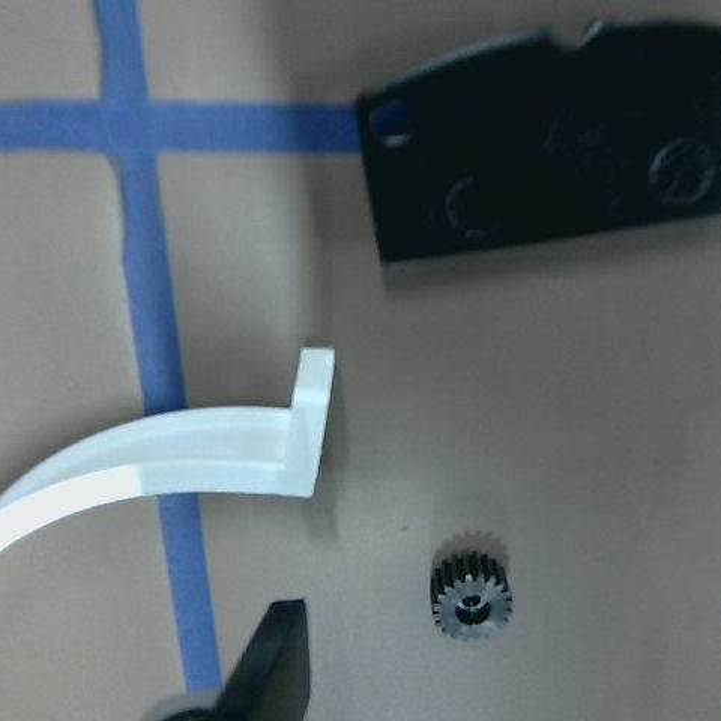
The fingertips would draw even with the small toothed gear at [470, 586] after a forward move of 19 millimeters.
